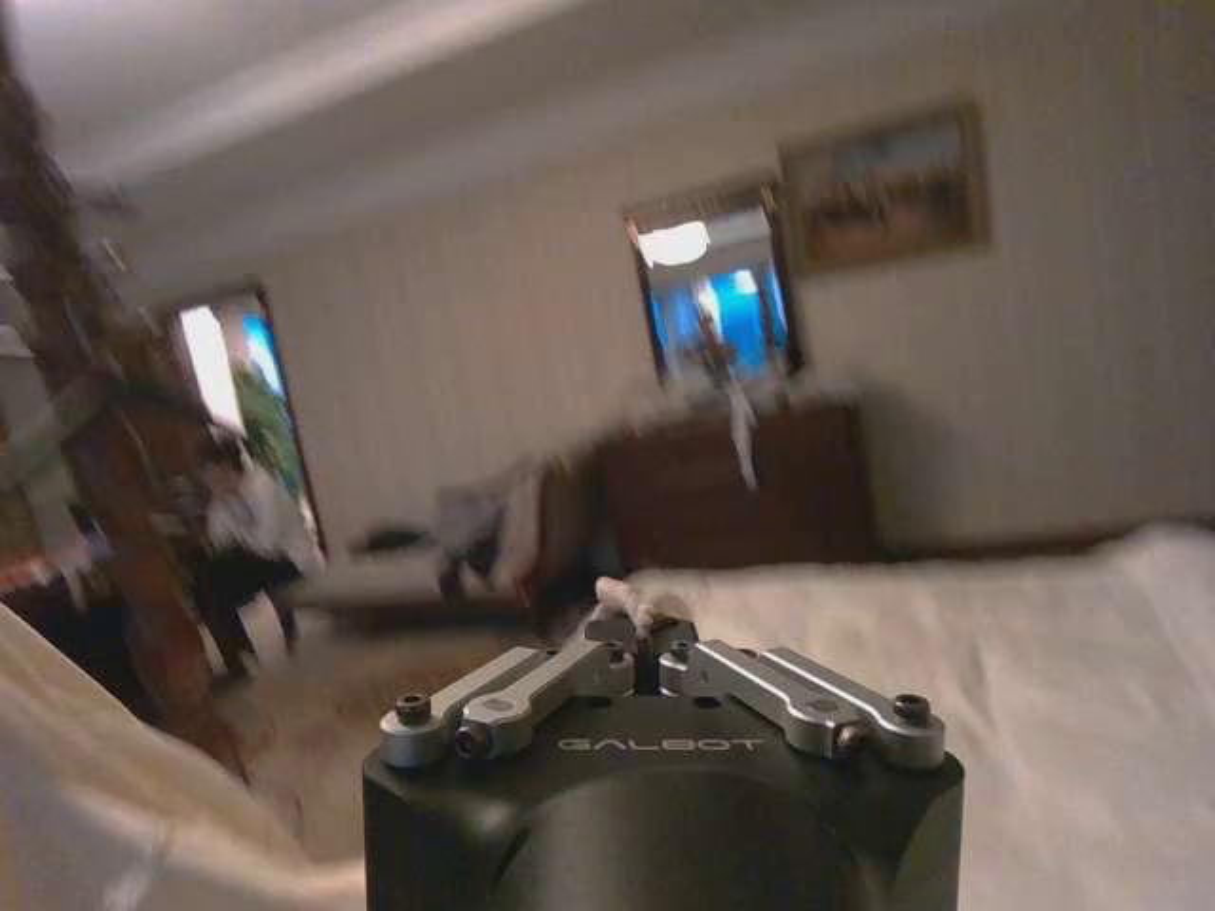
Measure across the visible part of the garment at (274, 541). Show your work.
True size ~ 55.7 cm
Opposite edges: (228, 495), (304, 572)
Size in pixels = sqrt((304 - 228)**2 + (572 - 495)**2) = 108 px
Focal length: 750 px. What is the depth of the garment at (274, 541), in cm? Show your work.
Depth = focal length * true size / size in pixels = 750 * 55.7 / 108 = 386.8 cm
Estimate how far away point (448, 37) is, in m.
2.826
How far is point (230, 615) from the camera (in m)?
3.779
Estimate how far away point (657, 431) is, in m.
3.342
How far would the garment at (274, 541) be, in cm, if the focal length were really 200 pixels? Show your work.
Depth = focal length * true size / size in pixels = 200 * 55.7 / 108 = 103.1 cm
